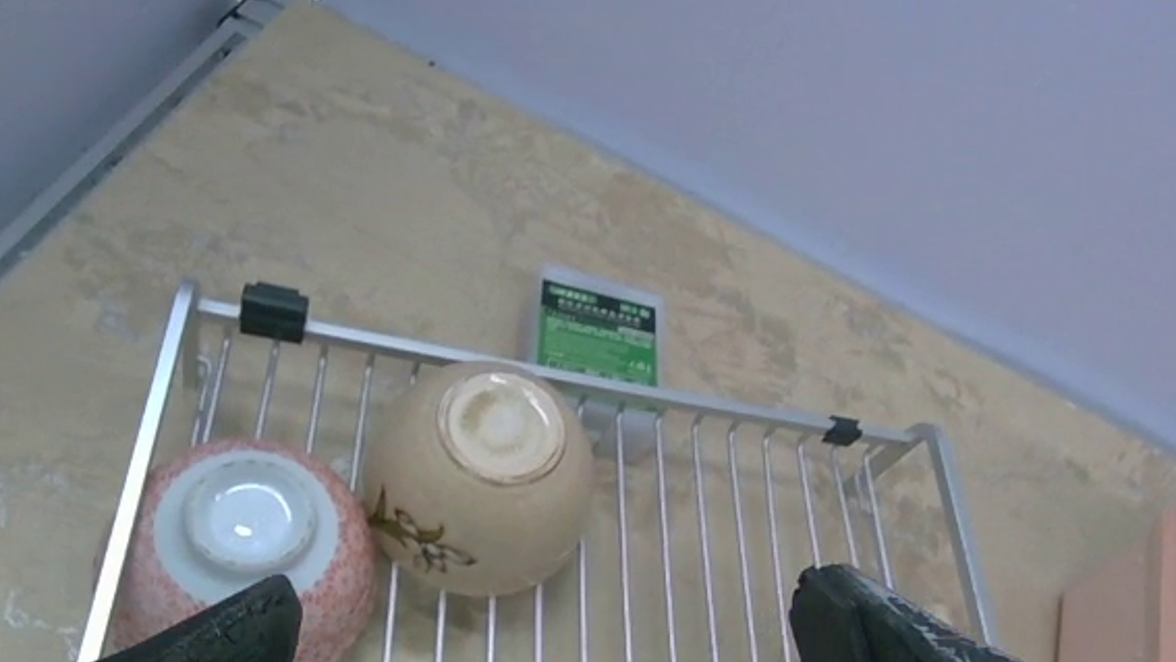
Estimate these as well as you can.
From this photo, how wide is the beige bowl located at (476, 463)?
[A] 10.4 centimeters [B] 22.5 centimeters [C] 48.9 centimeters [D] 4.8 centimeters

A

How far into the scene is the beige bowl located at (476, 463), counting from the camera?
[A] 74.0 centimeters [B] 20.4 centimeters [C] 38.8 centimeters [D] 140.9 centimeters

C

